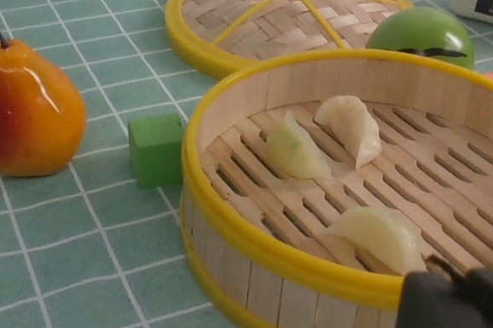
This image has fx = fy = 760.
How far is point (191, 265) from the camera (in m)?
0.431
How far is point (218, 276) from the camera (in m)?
0.401
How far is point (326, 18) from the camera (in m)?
0.620
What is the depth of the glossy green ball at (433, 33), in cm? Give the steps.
True size: about 6.4 cm
Edge pixels: (380, 23), (472, 42)
Size in the image = sqrt((472 - 380)^2 + (42 - 23)^2) = 94 px
Depth = focal length * true size / size in the image = 760 * 6.4 / 94 = 51.7 cm
